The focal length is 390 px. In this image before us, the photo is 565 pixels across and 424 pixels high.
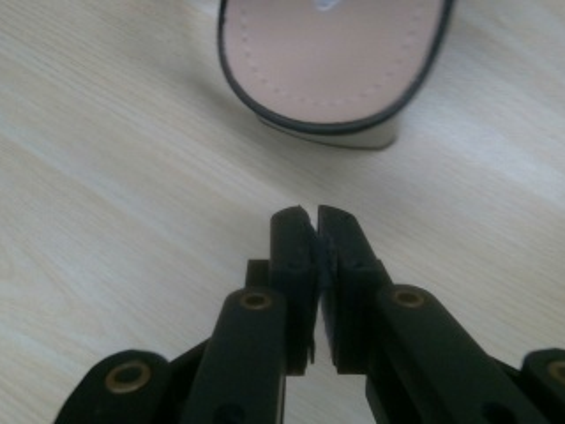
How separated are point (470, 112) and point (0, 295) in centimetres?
19.7

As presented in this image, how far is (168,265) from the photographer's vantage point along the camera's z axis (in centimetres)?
14.8

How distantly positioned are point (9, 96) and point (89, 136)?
3.9 centimetres

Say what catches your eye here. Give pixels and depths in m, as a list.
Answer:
- sandal (334, 60): 0.135 m

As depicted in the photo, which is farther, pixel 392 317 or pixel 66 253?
pixel 66 253

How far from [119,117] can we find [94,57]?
0.025 m

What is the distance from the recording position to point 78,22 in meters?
0.147

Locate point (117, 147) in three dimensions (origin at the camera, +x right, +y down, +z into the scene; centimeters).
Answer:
(-6.5, -2.5, 14.8)

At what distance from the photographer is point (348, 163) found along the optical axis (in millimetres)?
138

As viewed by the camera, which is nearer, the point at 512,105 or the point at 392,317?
the point at 392,317

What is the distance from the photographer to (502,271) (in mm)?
133

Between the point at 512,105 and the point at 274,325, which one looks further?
the point at 512,105

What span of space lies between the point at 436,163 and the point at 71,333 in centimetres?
15.6

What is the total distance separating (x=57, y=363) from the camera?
0.156m

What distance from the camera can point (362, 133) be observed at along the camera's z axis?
5.38 inches

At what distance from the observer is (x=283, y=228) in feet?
0.299

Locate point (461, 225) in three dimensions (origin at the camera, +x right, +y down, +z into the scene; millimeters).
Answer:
(62, 5, 134)

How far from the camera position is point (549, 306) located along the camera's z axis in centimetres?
13.2
